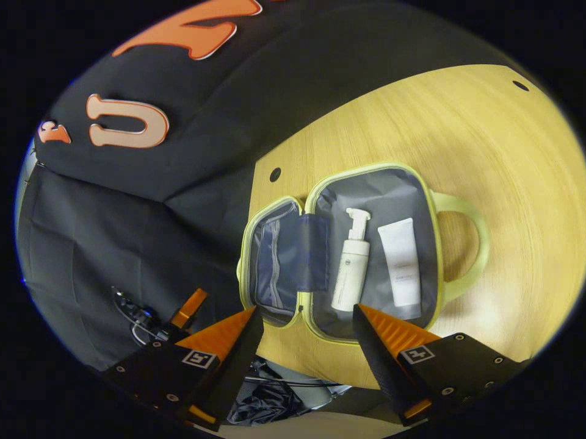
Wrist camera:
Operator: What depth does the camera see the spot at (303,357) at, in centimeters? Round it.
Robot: 35 cm
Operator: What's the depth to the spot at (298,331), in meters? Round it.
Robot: 0.38 m
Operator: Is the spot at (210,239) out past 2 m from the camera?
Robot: No
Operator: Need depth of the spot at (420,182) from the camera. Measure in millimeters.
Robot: 217 mm
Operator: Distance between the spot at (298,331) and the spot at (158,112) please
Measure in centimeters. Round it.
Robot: 72 cm
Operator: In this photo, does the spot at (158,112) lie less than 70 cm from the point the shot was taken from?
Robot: Yes
